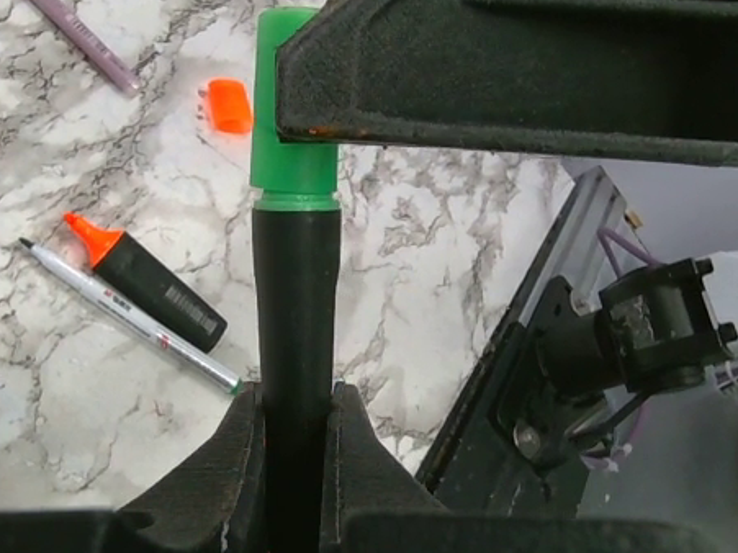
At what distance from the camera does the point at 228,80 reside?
1.373 feet

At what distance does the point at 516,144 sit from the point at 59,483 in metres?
0.255

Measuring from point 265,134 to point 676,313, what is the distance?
0.400 metres

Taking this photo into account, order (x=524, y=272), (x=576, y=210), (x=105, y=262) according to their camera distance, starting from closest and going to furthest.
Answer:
(x=105, y=262) → (x=524, y=272) → (x=576, y=210)

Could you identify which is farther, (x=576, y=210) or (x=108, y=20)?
(x=576, y=210)

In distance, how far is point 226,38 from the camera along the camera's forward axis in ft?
1.473

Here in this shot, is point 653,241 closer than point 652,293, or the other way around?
point 652,293

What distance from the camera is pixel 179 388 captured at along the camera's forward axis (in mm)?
326

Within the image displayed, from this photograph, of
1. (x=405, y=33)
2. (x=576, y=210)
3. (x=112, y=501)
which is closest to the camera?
(x=405, y=33)

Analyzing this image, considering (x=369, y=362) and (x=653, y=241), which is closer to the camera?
(x=369, y=362)

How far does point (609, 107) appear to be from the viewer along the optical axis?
112mm

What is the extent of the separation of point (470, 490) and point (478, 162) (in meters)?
0.307

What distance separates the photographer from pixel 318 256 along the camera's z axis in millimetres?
119

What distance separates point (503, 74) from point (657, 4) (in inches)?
0.99

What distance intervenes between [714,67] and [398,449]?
33.7cm

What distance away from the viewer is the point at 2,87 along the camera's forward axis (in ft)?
1.063

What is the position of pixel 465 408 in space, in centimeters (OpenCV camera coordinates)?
(7.0, 9.7, 46.9)

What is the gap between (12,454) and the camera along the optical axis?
26.3 centimetres

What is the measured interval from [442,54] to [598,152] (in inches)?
1.19

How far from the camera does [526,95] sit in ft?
0.359

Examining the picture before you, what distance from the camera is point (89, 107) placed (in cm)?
35.4

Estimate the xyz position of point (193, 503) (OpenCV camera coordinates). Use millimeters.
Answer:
(-22, 29, 79)

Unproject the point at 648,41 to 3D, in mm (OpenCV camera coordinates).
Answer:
(46, -39, 110)
